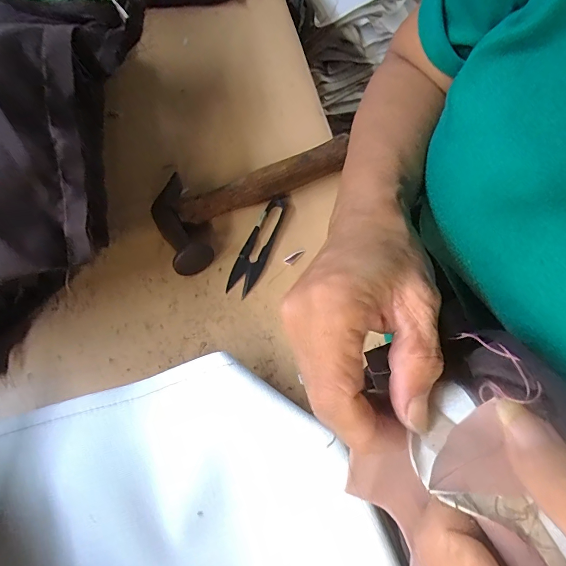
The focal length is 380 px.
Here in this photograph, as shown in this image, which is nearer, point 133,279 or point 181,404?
point 181,404

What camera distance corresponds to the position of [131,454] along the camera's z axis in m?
0.247

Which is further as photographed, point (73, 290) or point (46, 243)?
point (73, 290)

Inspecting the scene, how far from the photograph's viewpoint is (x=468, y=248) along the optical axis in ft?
0.596

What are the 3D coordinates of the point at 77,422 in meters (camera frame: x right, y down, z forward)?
(-0.137, 0.093, 0.256)

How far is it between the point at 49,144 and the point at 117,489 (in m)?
0.212

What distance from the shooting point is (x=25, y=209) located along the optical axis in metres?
0.220

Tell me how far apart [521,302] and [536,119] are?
0.251 feet

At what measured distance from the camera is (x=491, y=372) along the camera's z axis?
0.149m

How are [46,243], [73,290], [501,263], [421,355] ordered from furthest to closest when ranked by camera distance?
[73,290], [46,243], [501,263], [421,355]

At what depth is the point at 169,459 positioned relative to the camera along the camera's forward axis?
24.2 cm

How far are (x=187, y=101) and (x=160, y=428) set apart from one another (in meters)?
0.348

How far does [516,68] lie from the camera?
0.564ft

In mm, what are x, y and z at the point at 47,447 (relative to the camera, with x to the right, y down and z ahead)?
(-153, 107, 248)

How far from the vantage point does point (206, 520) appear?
0.226 m

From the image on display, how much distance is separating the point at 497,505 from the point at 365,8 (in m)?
0.860

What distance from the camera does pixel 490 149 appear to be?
17.3cm

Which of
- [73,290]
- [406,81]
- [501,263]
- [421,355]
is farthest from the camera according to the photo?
[73,290]

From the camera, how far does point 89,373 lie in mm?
279

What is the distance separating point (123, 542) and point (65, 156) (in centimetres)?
23.0

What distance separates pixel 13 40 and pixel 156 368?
0.223m

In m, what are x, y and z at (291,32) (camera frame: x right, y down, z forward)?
(0.012, -0.354, 0.539)

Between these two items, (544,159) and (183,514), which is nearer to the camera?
(544,159)
